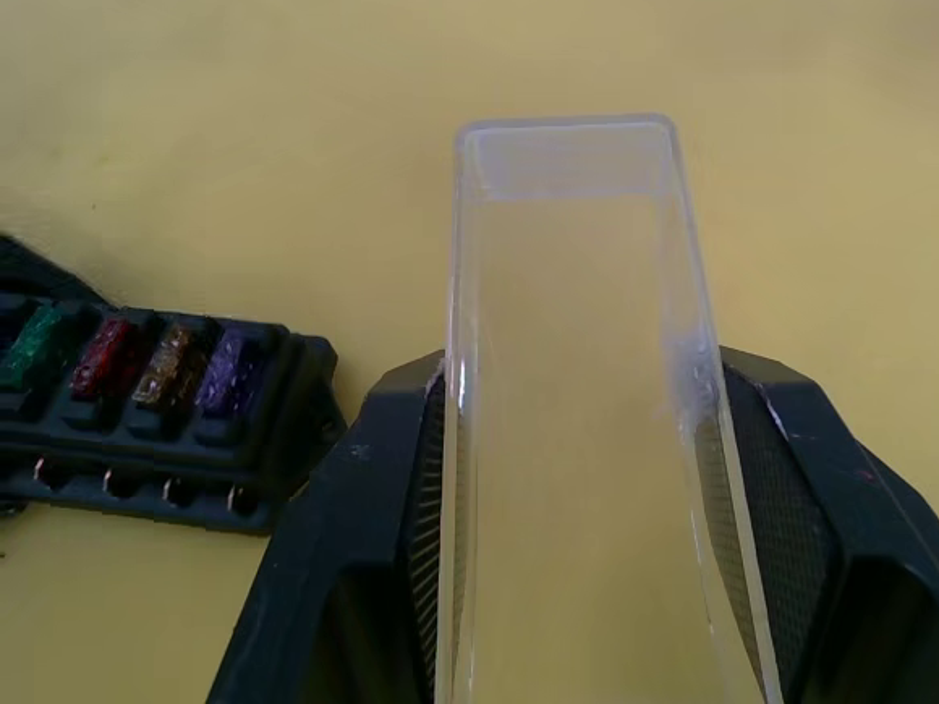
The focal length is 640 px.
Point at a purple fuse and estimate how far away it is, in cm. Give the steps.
Pixel: (233, 368)
Opposite edges: (215, 417), (245, 338)
Size in the image = sqrt((245 - 215)^2 + (417 - 338)^2) = 85 px
Actual size ≈ 1.8 cm
Depth = focal length * actual size / size in the image = 640 * 1.8 / 85 = 13.6 cm
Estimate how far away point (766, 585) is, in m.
0.069
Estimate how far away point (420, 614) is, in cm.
6.2
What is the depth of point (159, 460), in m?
0.132
